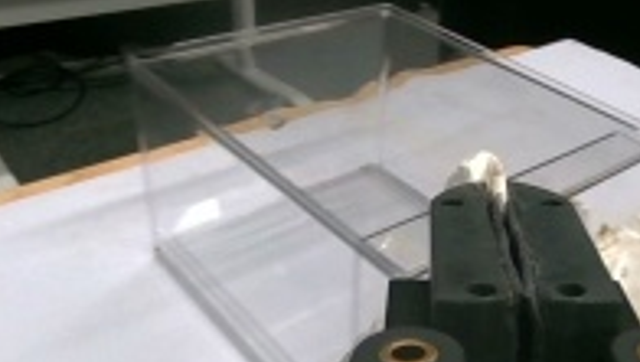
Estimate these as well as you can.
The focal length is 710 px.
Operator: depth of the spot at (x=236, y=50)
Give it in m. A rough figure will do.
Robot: 0.35m
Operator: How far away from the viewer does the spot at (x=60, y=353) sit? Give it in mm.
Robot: 325mm
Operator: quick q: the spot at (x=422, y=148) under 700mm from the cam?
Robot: yes
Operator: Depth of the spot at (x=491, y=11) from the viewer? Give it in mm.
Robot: 1344mm
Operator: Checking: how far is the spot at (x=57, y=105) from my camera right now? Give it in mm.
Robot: 1838mm
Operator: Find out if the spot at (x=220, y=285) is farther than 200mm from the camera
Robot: yes
